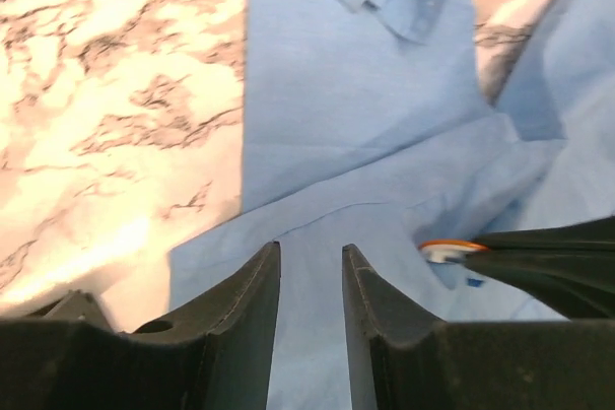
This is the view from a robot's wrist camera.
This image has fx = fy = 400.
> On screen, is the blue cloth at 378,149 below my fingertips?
no
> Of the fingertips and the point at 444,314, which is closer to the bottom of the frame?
the point at 444,314
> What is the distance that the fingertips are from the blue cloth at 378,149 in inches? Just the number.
5.6
